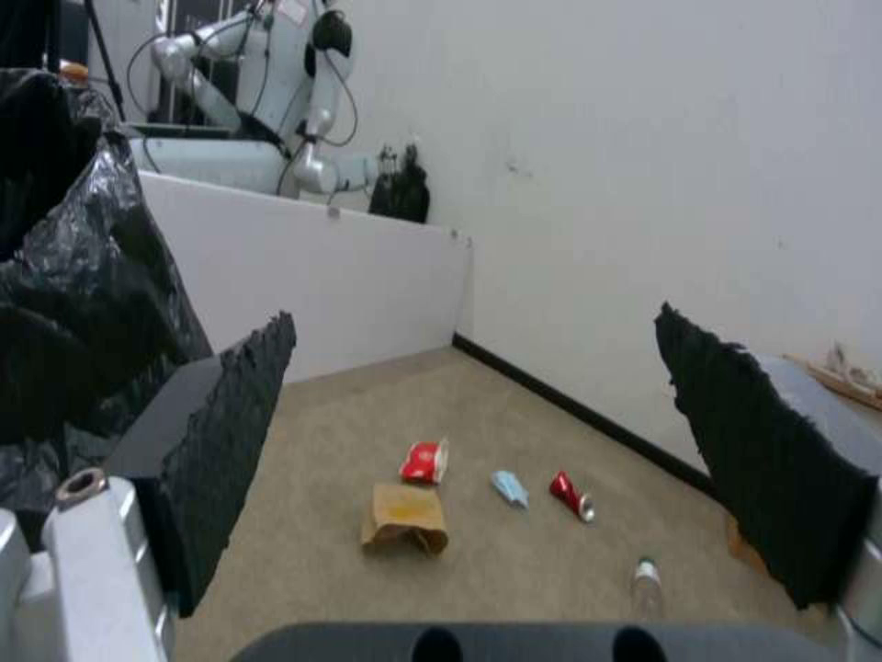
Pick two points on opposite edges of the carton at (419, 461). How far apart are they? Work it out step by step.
True span: about 10.6 cm
Opposite edges: (404, 460), (446, 463)
Span in the image = sqrt((446 - 404)^2 + (463 - 460)^2) = 42 px
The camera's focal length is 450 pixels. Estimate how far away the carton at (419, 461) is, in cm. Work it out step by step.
Depth = focal length * true span / span in the image = 450 * 10.6 / 42 = 113.6 cm
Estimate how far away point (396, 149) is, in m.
2.25
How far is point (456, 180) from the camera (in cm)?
206.6
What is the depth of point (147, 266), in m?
0.30
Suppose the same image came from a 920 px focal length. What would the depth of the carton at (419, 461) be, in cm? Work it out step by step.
Depth = focal length * true span / span in the image = 920 * 10.6 / 42 = 232.2 cm
